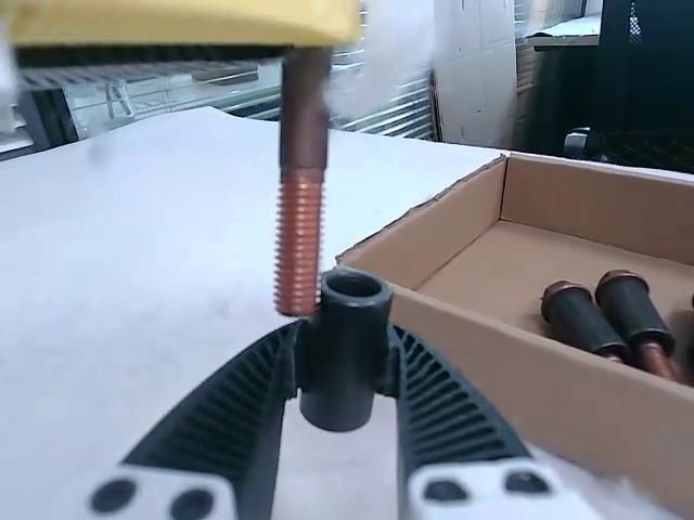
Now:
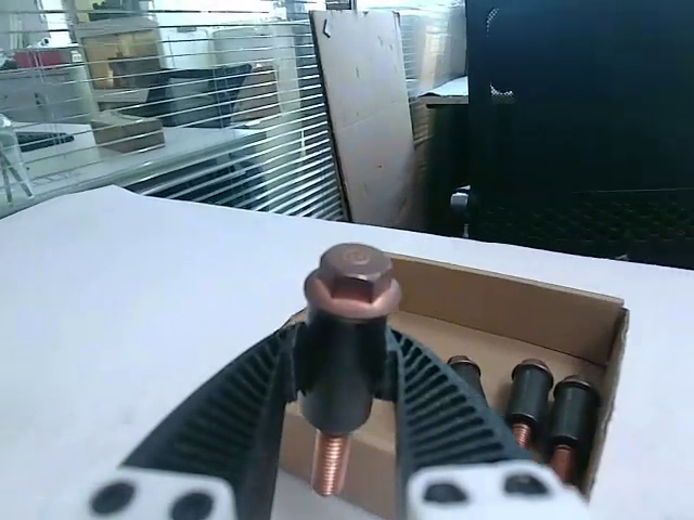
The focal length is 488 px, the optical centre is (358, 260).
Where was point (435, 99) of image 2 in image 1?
[545, 39]
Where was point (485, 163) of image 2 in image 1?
[611, 96]
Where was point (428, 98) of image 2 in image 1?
[538, 38]
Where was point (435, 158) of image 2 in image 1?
[538, 108]
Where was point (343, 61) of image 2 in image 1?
out of view
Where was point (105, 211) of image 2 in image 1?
[199, 129]
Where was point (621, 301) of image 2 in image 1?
out of view
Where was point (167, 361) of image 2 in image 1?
[257, 261]
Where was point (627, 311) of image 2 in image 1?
out of view
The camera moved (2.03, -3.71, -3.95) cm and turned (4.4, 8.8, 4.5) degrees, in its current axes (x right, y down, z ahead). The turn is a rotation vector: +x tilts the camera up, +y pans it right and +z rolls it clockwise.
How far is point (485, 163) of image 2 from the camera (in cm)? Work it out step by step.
In image 1: (611, 96)
Lens distortion: small
Without the rotation = (611, 96) rotated by (-4.4, -8.8, -4.5) degrees = (507, 131)
Shift in y = 131 - 163 = -32 px
Pixels from centre = 131 - 260 = -129 px
Depth = (focal length * move down - pixels from centre * move ahead) / shift = (488 * (-3.71) - (-129) * (-3.95)) / (-32) = (-1810.48 - 509.55) / (-32) = -2320.03 / (-32) = 72.5 cm
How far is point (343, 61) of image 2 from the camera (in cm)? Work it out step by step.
In image 1: out of view, so can't triangulate
Depth ≈ 111.1 cm
